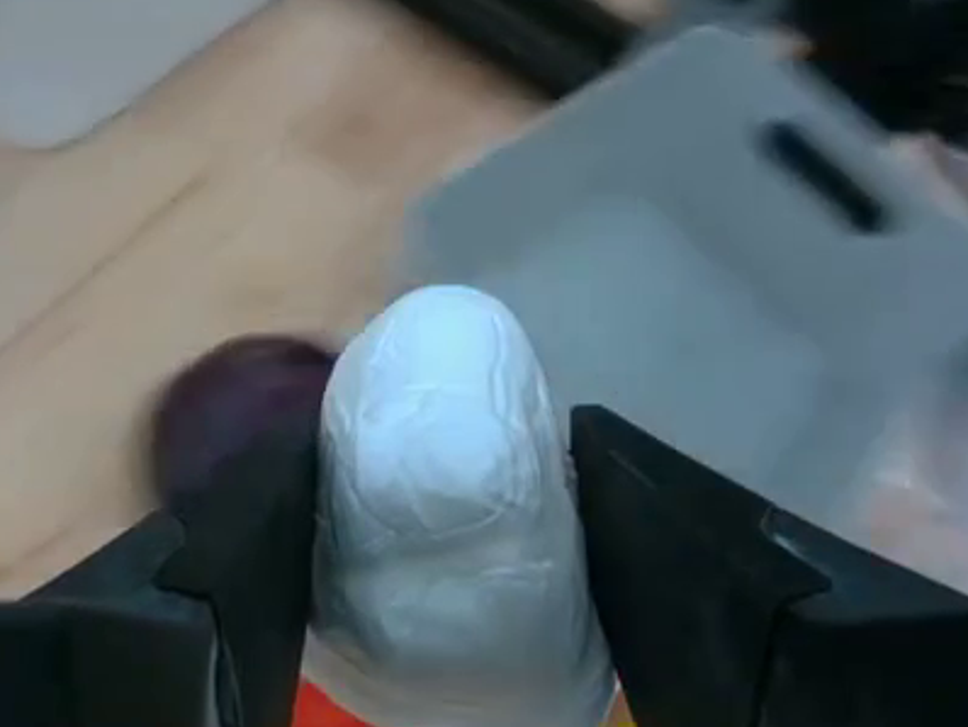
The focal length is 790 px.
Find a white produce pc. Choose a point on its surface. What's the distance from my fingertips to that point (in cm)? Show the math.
Where the fingertips would meet: pixel (445, 450), depth ≈ 11.0 cm
White produce pc: pixel (443, 504), depth ≈ 8.6 cm
Forward = object depth - fingertip depth = 8.6 - 11.0 = -2.4 cm
Right of the fingertips ≈ -0.2 cm
Down from the fingertips ≈ 0.2 cm
Total distance = sqrt(forward^2 + right^2 + down^2) = sqrt((-2.4)^2 + (-0.2)^2 + 0.2^2) = 2.4 cm
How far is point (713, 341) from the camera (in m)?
0.301
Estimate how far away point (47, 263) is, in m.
0.241
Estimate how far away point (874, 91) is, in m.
0.292
